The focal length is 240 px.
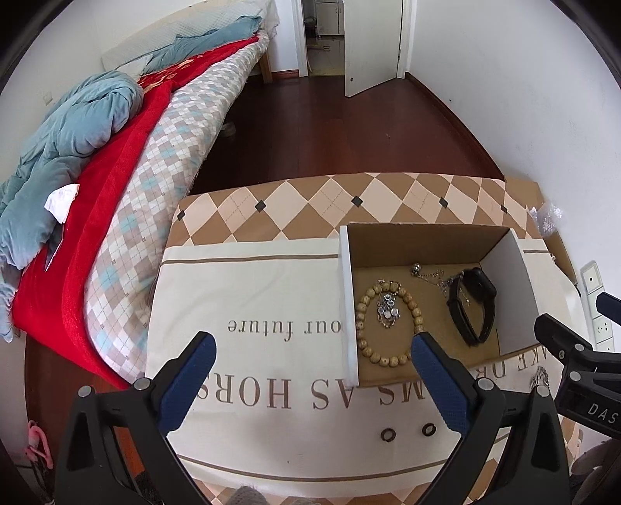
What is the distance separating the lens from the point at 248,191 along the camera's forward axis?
303 millimetres

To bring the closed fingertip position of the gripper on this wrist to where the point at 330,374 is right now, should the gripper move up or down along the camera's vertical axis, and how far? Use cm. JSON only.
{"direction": "down", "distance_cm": 6.5}

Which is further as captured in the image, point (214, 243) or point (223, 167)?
point (223, 167)

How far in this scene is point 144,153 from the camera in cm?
35.5

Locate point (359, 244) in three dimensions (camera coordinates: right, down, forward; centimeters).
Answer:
(4.1, -1.7, 20.5)

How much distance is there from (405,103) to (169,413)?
1.817 meters

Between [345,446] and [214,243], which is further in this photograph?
[214,243]

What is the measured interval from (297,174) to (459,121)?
1.093 metres

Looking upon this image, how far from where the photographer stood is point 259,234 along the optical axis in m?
0.271

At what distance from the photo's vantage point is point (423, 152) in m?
1.014

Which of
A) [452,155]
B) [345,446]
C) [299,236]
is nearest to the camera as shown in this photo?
[345,446]

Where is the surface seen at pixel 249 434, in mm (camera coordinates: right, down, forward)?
(-58, 157, 172)

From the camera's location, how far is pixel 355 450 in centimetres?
16.1

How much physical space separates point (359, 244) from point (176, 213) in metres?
0.264

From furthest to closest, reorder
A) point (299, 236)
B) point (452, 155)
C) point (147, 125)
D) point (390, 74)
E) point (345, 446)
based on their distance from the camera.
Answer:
point (390, 74)
point (452, 155)
point (147, 125)
point (299, 236)
point (345, 446)

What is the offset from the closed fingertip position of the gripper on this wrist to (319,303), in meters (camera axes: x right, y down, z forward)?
(0.007, 0.004, 0.099)

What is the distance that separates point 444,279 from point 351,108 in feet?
4.629

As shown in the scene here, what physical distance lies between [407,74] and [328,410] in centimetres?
240.9

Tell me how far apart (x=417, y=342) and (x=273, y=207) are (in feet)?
0.781

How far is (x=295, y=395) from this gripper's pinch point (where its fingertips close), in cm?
10.3

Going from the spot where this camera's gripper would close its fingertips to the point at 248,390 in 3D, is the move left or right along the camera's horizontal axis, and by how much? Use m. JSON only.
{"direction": "left", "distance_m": 0.059}

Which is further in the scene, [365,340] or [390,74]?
[390,74]

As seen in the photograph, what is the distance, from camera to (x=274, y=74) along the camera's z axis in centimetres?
153.8

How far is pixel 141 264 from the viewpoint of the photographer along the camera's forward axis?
279 millimetres

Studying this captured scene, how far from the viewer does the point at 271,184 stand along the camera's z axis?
0.308 m

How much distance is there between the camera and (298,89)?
143.7 cm

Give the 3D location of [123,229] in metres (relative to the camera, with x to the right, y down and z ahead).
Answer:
(-0.282, -0.051, 0.271)
